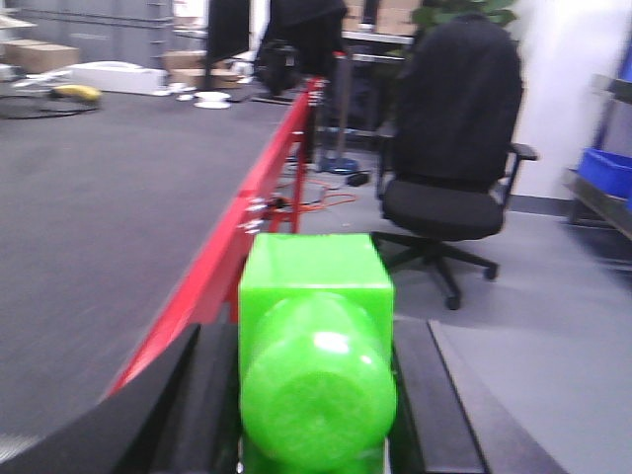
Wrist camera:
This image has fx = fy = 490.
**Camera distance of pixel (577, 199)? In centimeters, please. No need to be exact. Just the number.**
285

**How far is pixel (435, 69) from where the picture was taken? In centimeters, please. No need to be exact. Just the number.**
214

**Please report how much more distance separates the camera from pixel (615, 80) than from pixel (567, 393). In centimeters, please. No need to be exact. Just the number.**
78

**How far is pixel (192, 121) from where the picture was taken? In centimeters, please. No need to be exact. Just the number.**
148

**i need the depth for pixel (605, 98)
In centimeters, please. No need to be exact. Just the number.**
263

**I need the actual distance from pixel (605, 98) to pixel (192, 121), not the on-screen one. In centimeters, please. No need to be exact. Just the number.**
230

